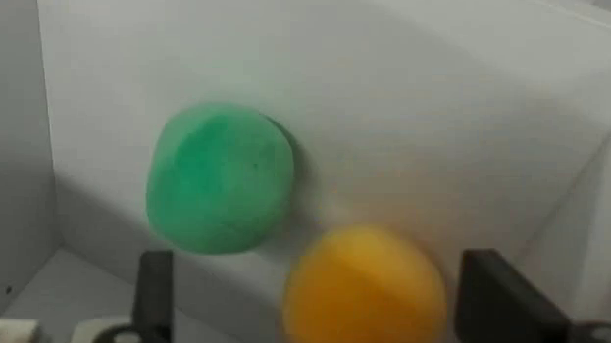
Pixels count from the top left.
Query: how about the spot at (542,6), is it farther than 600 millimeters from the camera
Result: No.
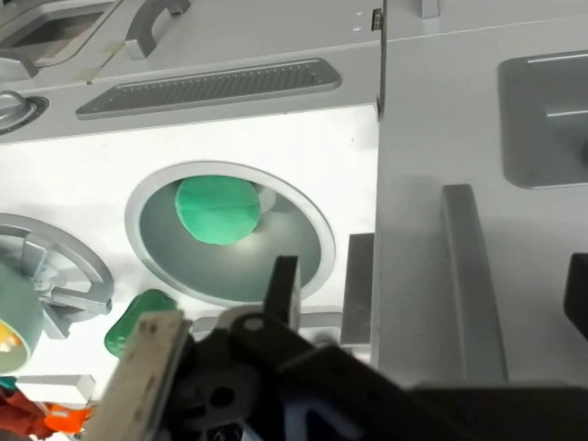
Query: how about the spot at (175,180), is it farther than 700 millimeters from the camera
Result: No.
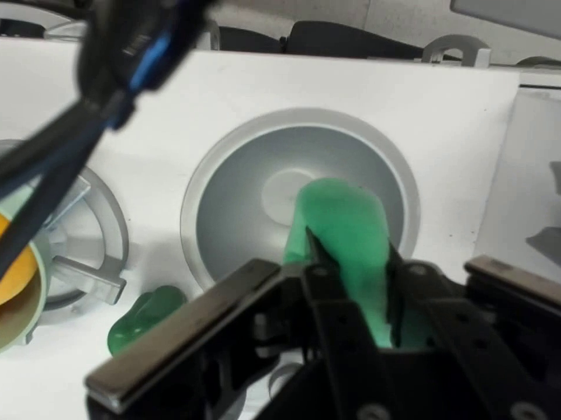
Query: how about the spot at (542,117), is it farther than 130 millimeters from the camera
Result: Yes.
